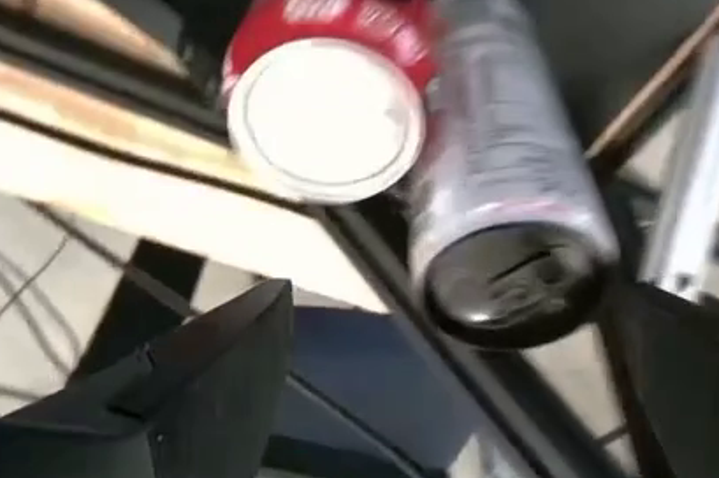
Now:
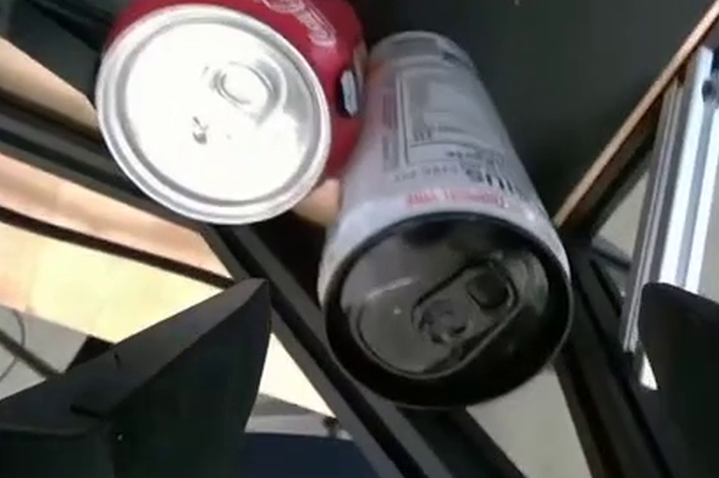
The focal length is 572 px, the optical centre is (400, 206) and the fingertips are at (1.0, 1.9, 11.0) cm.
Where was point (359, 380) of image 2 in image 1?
[441, 329]
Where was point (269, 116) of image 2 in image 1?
[369, 120]
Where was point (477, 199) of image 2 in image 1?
[544, 209]
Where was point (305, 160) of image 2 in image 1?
[397, 153]
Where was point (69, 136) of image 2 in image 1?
[153, 82]
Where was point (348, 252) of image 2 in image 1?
[440, 245]
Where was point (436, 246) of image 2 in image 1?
[509, 242]
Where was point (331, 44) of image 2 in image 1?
[420, 58]
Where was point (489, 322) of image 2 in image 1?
[547, 291]
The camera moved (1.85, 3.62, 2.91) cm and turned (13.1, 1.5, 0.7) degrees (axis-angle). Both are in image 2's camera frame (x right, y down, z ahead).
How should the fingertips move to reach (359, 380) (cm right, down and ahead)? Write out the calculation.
Match in image 1: (441, 329)
Lens distortion: small
Corrected for the turn = (441, 329) rotated by (-13.1, -1.5, -0.7) degrees = (431, 475)
Disparity in y = 475 - 380 = 95 px
Pixels from centre = 475 - 206 = 269 px
Depth = (focal length * move down - pixels from centre * move ahead) / disparity = (572 * 3.62 - 269 * 2.91) / 95 = (2070.64 - 782.79) / 95 = 1287.85 / 95 = 13.6 cm
Right of the camera = (x - centre x) * depth / focal length = (359 - 400) * 13.6 / 572 = -1.0 cm
Down from the camera = (y - centre y) * depth / focal length = (380 - 206) * 13.6 / 572 = 4.1 cm
From the fingertips = (right, down, depth) - fingertips = (-1.0, 4.1, 13.6) - (1.0, 1.9, 11.0) = (-2.0, 2.2, 2.6) cm
Between the fingers? no
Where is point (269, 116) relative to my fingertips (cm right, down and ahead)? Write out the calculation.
Match in image 1: (369, 120)
Lens distortion: small
Corrected for the turn = (369, 120) rotated by (-13.1, -1.5, -0.7) degrees = (354, 252)
Disparity in y = 252 - 116 = 136 px
Pixels from centre = 252 - 206 = 46 px
Depth = (focal length * move down - pixels from centre * move ahead) / disparity = (572 * 3.62 - 46 * 2.91) / 136 = (2070.64 - 133.86) / 136 = 1936.78 / 136 = 14.2 cm
Right of the camera = (x - centre x) * depth / focal length = (269 - 400) * 14.2 / 572 = -3.3 cm
Down from the camera = (y - centre y) * depth / focal length = (116 - 206) * 14.2 / 572 = -2.2 cm
From the fingertips = (right, down, depth) - fingertips = (-3.3, -2.2, 14.2) - (1.0, 1.9, 11.0) = (-4.3, -4.1, 3.2) cm
Between the fingers? no
